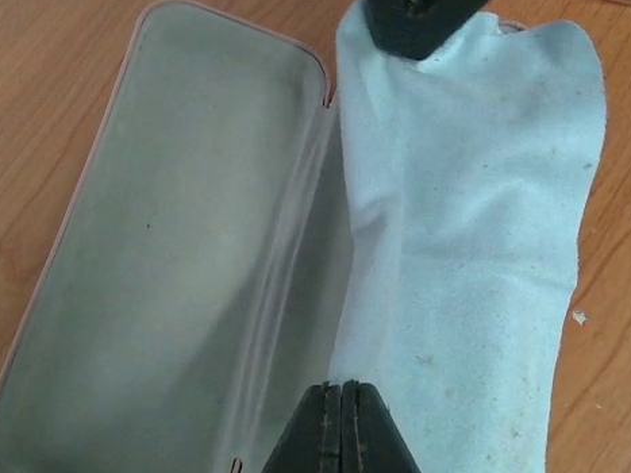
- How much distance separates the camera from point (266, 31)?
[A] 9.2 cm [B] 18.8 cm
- B
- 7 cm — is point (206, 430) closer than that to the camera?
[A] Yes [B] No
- B
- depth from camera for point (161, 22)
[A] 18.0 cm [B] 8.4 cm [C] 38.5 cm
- A
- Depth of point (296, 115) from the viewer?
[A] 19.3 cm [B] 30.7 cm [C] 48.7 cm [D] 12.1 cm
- A
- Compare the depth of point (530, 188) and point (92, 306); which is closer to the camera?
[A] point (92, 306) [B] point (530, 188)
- B
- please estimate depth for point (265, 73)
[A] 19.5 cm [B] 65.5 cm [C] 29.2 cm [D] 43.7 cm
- A
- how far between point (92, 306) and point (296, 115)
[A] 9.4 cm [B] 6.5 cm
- A
